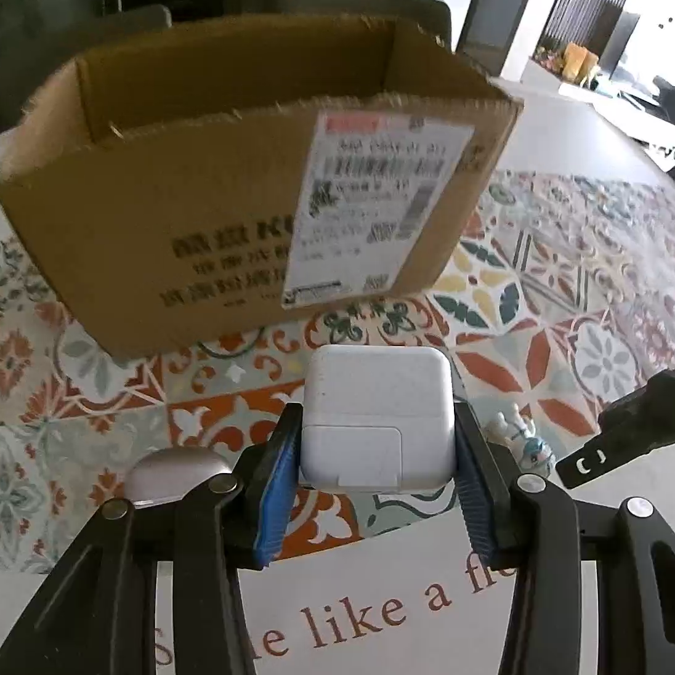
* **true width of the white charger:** 43 millimetres
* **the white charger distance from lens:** 103 millimetres
